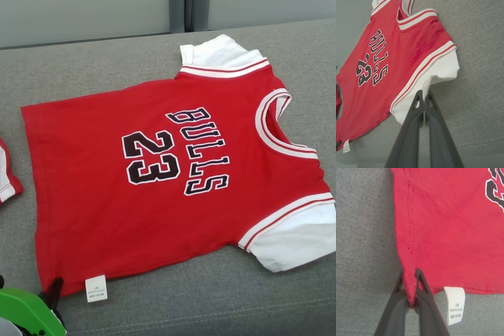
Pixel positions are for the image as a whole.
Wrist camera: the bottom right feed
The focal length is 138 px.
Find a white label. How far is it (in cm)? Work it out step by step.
Position in the image: (455, 305)
Endpoints: (453, 287), (457, 322)
Size in the image = sqrt((457 - 453)^2 + (322 - 287)^2) = 35 px
True size: about 3.2 cm
Depth = focal length * true size / size in the image = 138 * 3.2 / 35 = 12.6 cm
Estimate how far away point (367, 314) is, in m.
0.127
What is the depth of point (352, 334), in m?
0.127
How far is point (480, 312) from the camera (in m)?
0.197
